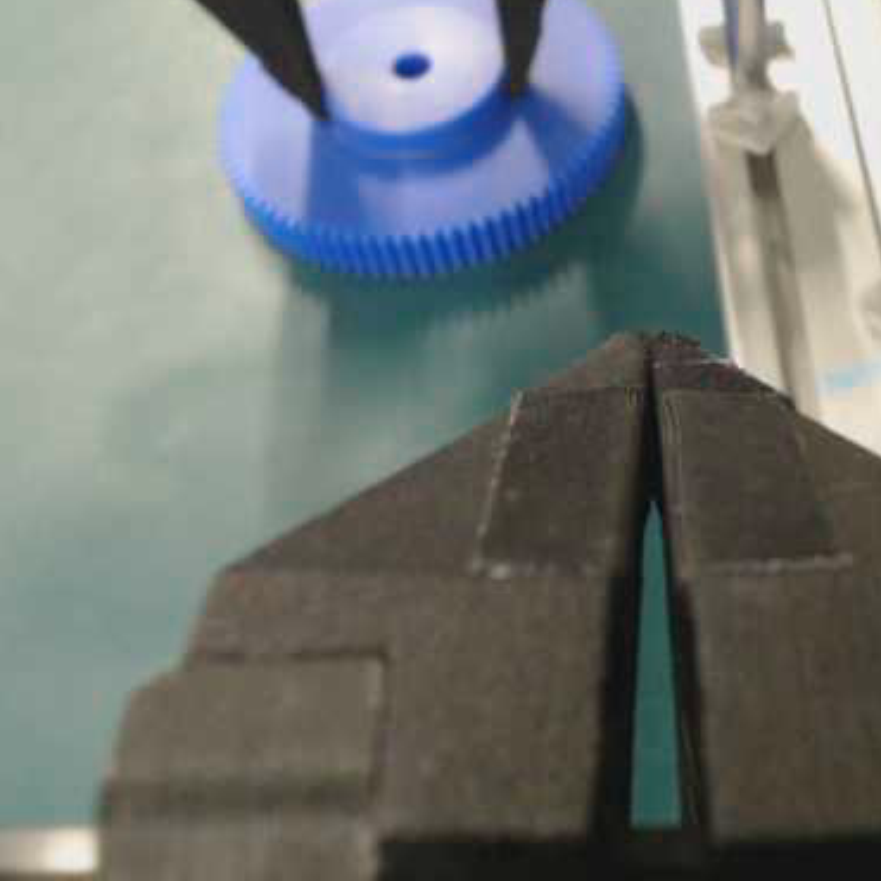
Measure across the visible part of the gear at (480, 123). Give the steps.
True size: about 11.7 cm
Edge pixels: (219, 123), (623, 123)
Size in the image = 623 - 219 = 404 px
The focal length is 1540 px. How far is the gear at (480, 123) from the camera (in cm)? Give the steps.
Distance from the camera = focal length * true size / size in the image = 1540 * 11.7 / 404 = 44.6 cm
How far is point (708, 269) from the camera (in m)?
0.418
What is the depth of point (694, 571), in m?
0.098
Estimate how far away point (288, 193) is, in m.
0.427
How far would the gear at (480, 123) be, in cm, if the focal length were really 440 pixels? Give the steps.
Distance from the camera = focal length * true size / size in the image = 440 * 11.7 / 404 = 12.7 cm
